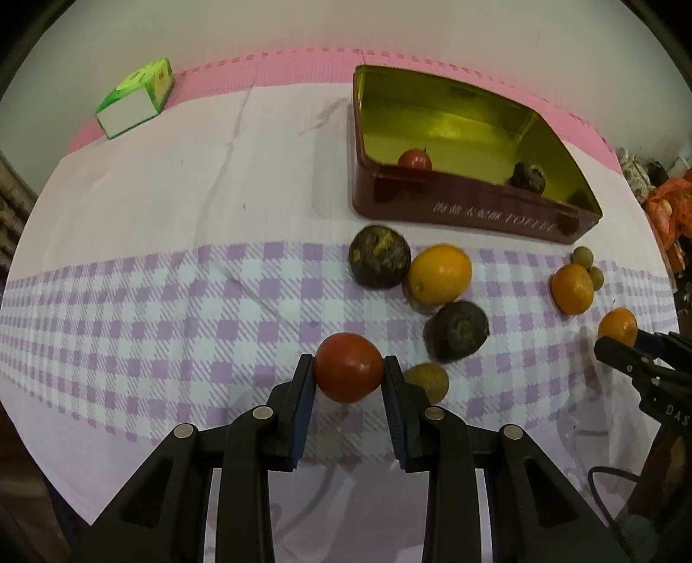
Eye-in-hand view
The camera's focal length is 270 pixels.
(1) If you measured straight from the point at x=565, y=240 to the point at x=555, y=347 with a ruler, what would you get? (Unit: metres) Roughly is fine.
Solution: 0.11 meters
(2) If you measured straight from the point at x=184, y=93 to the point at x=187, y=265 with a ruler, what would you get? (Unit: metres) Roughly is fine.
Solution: 0.33 meters
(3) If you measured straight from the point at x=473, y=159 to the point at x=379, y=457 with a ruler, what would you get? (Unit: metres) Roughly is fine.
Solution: 0.27 meters
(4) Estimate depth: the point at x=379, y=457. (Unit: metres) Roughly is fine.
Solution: 0.13 meters
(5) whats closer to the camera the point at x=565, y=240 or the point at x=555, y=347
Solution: the point at x=555, y=347
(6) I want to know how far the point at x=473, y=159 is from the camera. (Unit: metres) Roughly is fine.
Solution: 0.22 meters
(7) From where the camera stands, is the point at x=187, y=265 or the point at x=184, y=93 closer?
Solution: the point at x=187, y=265
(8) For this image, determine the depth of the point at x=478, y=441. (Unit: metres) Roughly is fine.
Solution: 0.07 meters
